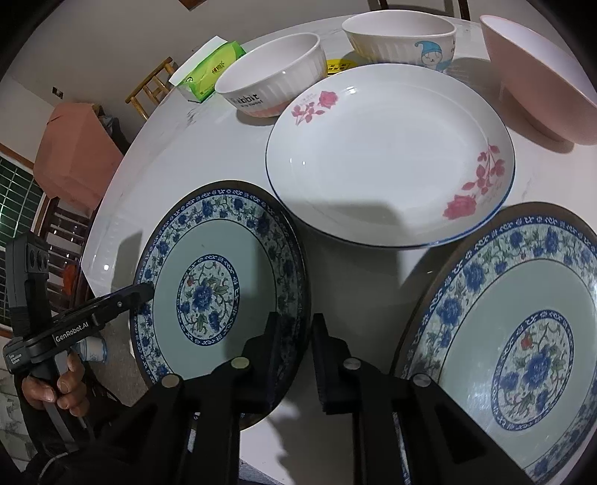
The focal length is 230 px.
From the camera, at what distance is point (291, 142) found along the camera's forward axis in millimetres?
159

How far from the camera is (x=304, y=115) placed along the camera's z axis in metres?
0.163

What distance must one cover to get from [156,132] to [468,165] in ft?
1.809

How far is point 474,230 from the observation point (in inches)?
3.16

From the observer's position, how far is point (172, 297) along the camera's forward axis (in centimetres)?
18.2

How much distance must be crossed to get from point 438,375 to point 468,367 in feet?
0.059

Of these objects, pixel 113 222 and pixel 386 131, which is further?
pixel 113 222

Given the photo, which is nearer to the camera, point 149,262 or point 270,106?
point 270,106

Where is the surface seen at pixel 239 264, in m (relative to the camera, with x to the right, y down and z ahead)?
(-0.040, 0.004, 0.162)

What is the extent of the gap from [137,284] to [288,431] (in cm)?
18.3

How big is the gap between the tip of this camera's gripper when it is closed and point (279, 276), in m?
0.031

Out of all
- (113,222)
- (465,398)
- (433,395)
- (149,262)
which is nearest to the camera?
(433,395)

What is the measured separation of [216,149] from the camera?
0.234 metres

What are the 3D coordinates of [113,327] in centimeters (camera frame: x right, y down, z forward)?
(-26.3, 10.0, 24.6)

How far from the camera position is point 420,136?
132mm

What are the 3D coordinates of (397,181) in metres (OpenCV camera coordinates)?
(0.066, -0.049, 0.131)

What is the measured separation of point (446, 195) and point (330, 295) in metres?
0.095

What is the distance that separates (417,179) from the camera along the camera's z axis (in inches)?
4.93

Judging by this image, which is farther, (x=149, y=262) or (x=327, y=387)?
(x=149, y=262)

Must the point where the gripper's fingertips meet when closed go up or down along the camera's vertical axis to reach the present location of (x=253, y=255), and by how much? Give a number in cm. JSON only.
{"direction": "up", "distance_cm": 3.9}

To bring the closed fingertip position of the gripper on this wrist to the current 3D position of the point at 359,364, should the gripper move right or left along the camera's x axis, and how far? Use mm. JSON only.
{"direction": "right", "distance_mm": 23}

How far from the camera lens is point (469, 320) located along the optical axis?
0.088 metres

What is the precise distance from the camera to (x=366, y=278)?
0.127 meters

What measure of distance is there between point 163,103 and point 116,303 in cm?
64.6

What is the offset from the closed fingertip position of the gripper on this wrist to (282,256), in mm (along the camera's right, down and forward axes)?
(-9, -37, 14)

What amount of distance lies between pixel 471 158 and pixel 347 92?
0.116 m

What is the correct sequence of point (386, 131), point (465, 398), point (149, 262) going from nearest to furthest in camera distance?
point (465, 398) → point (386, 131) → point (149, 262)
